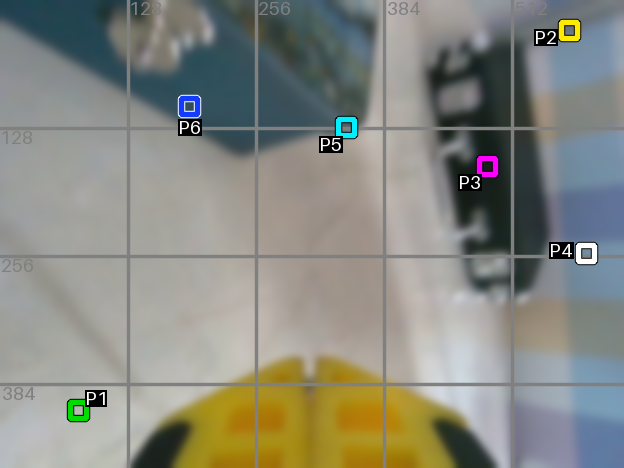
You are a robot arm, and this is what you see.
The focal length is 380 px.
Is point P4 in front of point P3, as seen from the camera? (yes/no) No
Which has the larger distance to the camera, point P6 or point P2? Point P2
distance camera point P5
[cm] 16.2 cm
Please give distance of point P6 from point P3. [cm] 34.7 cm
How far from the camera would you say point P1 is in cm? 14.2 cm
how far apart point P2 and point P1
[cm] 83.1 cm
